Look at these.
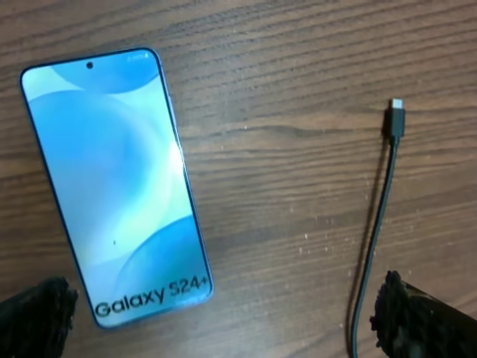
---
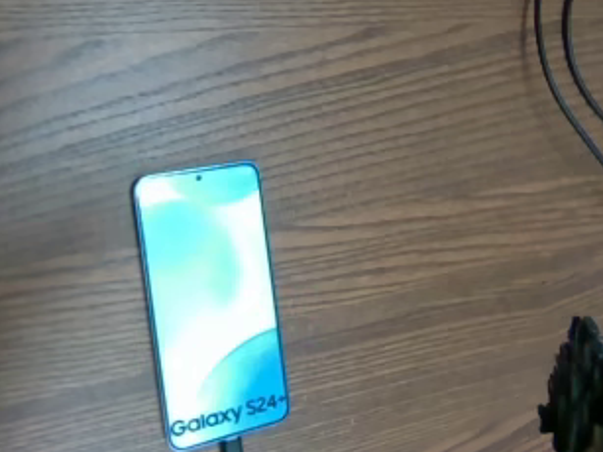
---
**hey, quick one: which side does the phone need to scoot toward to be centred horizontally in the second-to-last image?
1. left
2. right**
2.

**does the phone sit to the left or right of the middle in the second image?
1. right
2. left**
2.

